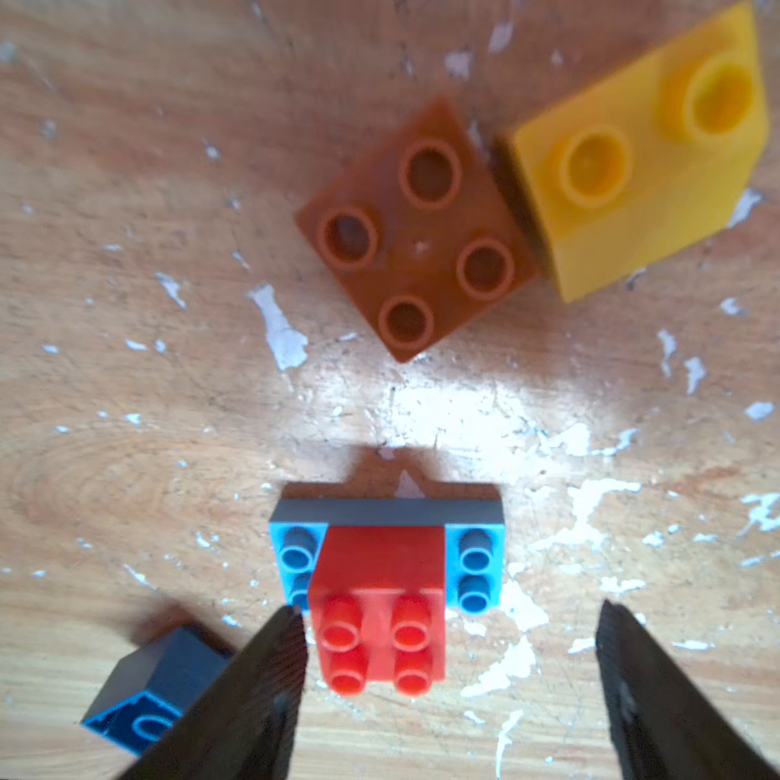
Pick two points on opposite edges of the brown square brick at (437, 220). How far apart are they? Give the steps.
Physical size ≈ 3.1 cm
Edge pixels: (344, 289), (495, 179)
Apparent size = √((495 - 344)² + (289 - 179)²) = 187 px
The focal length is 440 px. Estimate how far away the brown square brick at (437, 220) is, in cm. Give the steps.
Depth = focal length × physical size / apparent size = 440 × 3.1 / 187 = 7.3 cm
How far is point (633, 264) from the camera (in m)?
0.080
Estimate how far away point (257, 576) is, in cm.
13.8
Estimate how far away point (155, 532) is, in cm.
13.0
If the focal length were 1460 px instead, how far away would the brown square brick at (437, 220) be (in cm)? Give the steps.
Depth = focal length × physical size / apparent size = 1460 × 3.1 / 187 = 24.2 cm
